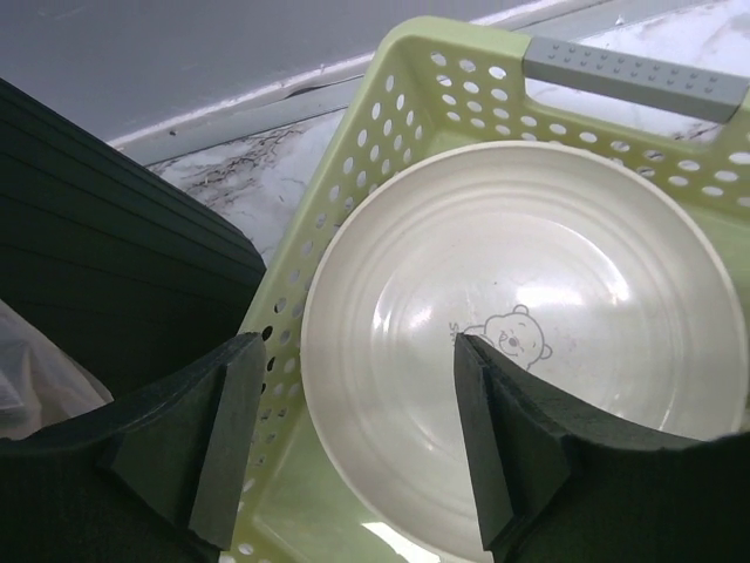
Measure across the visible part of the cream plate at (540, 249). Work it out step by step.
True span ≈ 19.9 cm
Edges: (318, 434), (699, 231)
Span in the image = sqrt((699 - 318)^2 + (434 - 231)^2) = 432 px
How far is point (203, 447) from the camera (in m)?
0.097
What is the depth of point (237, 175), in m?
0.332
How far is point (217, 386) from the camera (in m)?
0.105
